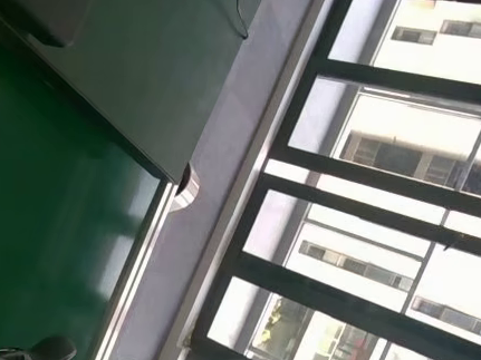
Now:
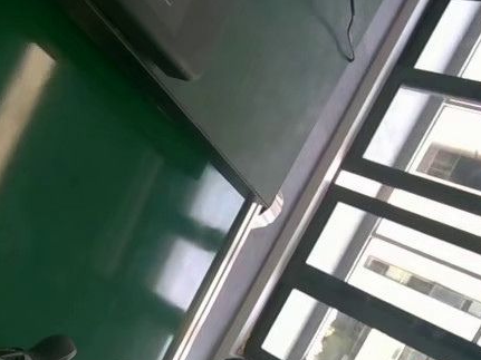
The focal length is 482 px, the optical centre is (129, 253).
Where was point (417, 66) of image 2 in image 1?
[331, 56]
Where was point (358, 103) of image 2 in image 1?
[281, 95]
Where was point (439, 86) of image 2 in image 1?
[352, 75]
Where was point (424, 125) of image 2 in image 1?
[343, 113]
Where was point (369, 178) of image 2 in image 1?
[297, 165]
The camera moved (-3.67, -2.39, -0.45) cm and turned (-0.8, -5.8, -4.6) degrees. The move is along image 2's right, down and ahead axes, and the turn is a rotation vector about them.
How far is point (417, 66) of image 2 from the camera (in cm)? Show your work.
Same point in image 1: (331, 56)
Lens distortion: small
With the camera's turn undone = (331, 56) rotated by (0.8, 5.8, 4.6) degrees = (409, 58)
Parallax in x = 409 − 417 = -8 px, too small to triangulate
Depth by eye ≈ 209.2 cm
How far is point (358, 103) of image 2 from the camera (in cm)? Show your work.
Same point in image 1: (281, 95)
Lens distortion: small
With the camera's turn undone = (281, 95) rotated by (0.8, 5.8, 4.6) degrees = (351, 96)
Parallax in x = 351 − 358 = -7 px, too small to triangulate
Depth by eye ≈ 197.2 cm
